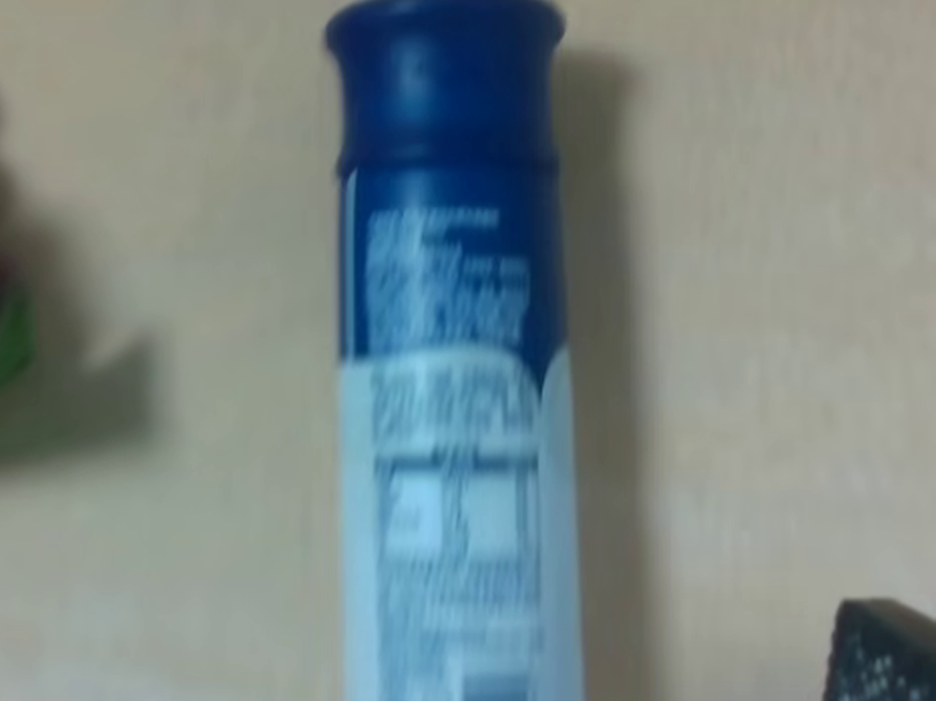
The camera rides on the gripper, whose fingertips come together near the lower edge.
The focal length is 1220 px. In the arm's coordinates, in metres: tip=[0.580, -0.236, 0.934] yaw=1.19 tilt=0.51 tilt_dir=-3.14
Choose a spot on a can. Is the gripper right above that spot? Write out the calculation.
Can: at (456, 418)
Going straight down, the gripper lands at: (414, 568)
Error right in the image ≈ 0.009 m
Error up in the image ≈ 0.029 m
Image right, in the arm's axes = (cos(yaw), sin(yaw)) = (cos(1.19), sin(1.19)) = (0.372, 0.928)
Image up, in the arm's axes = (-sin(yaw), cos(yaw)) = (-0.928, 0.372)
Move = error right × image right + error up × image up = 0.009 × (0.372, 0.928) + 0.029 × (-0.928, 0.372) = (-0.024, 0.019) m
New position = tip + move = (0.580, -0.236) + (-0.024, 0.019) = (0.556, -0.217) m
Length of the move = √((-0.024)² + 0.019²) = 0.031 m
Lined up (within 0.02 m)? 0.031 ≥ 0.02, so no
